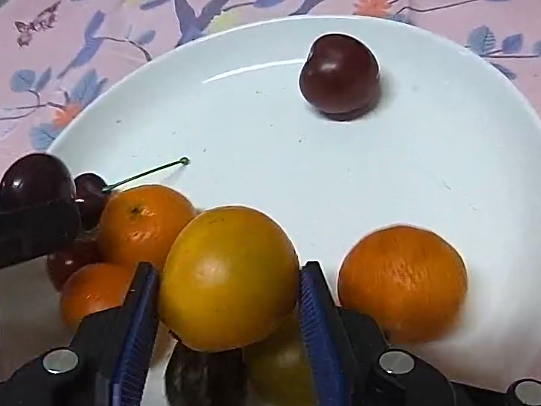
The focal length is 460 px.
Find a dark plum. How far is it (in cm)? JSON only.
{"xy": [338, 77], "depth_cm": 21.6}
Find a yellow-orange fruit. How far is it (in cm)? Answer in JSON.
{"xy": [229, 276], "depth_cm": 10.7}
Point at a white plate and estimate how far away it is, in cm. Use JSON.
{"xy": [491, 173], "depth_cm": 17.3}
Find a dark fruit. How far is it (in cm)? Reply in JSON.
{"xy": [207, 391], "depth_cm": 12.6}
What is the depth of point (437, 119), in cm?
20.5
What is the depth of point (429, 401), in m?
0.06
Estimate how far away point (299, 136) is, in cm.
23.4
